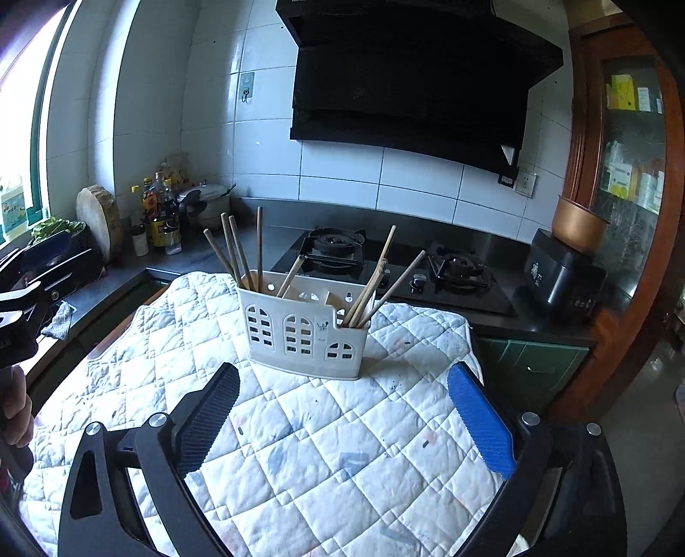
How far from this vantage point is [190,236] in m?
0.943

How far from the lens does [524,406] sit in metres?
0.742

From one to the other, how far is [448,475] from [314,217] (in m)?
1.013

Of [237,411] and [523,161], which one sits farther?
[523,161]

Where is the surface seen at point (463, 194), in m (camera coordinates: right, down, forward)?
(0.501, -0.397, 0.944)

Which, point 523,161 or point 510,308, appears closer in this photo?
point 510,308

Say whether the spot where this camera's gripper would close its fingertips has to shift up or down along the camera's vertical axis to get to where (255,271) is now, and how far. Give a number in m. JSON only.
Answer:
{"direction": "up", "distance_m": 0.068}

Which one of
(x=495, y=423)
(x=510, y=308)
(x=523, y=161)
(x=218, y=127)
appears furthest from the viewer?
(x=218, y=127)

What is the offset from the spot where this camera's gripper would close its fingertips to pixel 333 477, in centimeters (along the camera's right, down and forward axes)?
(-1.0, 19.0, 13.7)

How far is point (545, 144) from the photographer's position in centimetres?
73.8

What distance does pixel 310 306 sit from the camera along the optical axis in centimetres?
33.8

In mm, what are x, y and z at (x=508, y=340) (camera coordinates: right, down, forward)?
(467, 136, 623)

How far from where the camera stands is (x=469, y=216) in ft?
3.227

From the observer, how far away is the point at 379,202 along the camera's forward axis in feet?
3.369

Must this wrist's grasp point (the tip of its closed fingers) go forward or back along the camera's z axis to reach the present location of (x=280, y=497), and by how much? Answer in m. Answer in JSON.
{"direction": "forward", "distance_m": 0.104}

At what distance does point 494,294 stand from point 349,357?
61.0cm

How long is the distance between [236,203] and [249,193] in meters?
0.072

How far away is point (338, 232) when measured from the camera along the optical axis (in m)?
0.945

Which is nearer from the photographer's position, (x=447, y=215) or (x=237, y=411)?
(x=237, y=411)

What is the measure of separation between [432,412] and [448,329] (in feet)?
0.762

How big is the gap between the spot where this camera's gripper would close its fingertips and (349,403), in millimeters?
272

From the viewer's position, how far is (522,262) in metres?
0.993

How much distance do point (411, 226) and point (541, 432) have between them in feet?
3.419

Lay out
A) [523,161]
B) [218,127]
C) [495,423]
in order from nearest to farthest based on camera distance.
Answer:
[495,423] < [523,161] < [218,127]

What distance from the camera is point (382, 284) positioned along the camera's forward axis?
29.06 inches

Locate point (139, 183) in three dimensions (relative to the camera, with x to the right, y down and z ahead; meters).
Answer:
(-0.849, -0.456, 0.798)

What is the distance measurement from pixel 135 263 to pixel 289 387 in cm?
77.2
